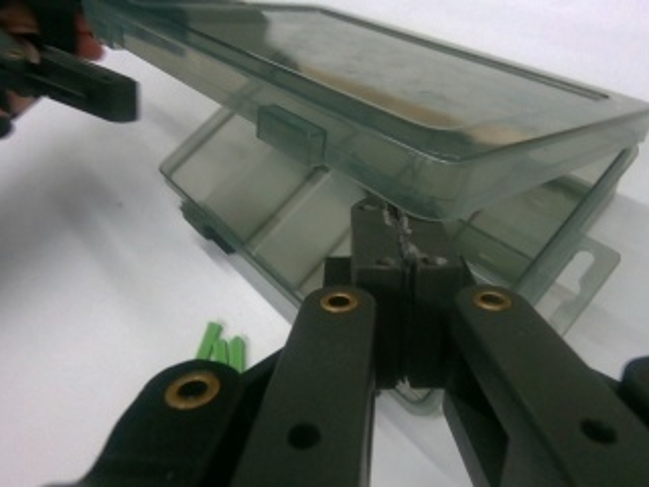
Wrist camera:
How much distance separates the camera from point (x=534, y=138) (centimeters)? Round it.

9 centimeters

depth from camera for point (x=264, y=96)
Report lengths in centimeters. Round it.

13 centimeters

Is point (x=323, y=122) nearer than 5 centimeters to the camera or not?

nope

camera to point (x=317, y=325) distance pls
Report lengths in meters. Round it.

0.07 meters

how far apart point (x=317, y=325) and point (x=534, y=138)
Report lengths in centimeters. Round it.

6 centimeters

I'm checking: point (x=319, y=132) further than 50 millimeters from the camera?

yep

